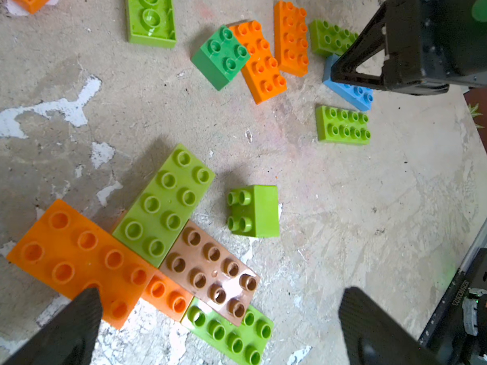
Suppose you tipped the photo onto its side so its top edge faced right. Which of the orange brick at <67, 252> or the lime brick at <242, 341> would sit nearer the left edge? Format: JSON
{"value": "the lime brick"}
For someone looking through this camera's viewfinder, is the orange brick at <67, 252> on their left or right? Format: JSON
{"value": "left"}
To have a horizontal scan of the image reach the orange brick at <67, 252> before the lime brick at <242, 341>, should it begin at the left or right edge? Format: JSON
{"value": "left"}
